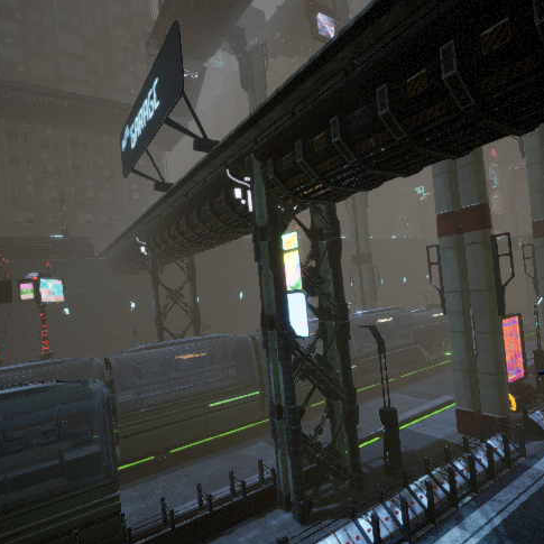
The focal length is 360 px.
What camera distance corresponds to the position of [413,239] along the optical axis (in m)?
61.5

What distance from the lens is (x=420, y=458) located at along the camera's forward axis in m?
14.5

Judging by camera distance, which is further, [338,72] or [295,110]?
[295,110]

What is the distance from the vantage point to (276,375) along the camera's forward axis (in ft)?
39.1

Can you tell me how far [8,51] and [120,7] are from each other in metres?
15.4

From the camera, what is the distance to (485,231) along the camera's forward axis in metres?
15.4

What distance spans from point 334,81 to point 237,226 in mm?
7409

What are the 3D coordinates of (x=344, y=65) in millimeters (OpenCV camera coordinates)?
(1579, -4473, 8037)

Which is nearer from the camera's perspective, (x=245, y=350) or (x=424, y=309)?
(x=245, y=350)

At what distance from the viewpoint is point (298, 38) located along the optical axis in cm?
4988

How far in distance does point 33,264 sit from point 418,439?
1245 inches

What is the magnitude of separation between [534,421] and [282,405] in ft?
39.9

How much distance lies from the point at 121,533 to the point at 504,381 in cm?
1535

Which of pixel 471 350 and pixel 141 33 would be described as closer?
pixel 471 350

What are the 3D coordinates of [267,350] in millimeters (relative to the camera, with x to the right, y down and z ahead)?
(-160, 2686, 12087)

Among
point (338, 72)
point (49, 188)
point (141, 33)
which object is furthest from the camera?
point (141, 33)

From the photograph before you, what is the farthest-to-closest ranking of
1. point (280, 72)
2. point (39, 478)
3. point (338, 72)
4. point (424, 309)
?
point (280, 72) → point (424, 309) → point (39, 478) → point (338, 72)

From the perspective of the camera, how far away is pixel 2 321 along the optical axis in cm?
2884

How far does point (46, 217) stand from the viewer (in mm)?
41066

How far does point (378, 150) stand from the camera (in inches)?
323

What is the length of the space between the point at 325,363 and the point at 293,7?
157ft

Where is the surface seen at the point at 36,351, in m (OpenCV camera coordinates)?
(-20.06, 6.82, 29.88)

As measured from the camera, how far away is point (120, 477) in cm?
1720
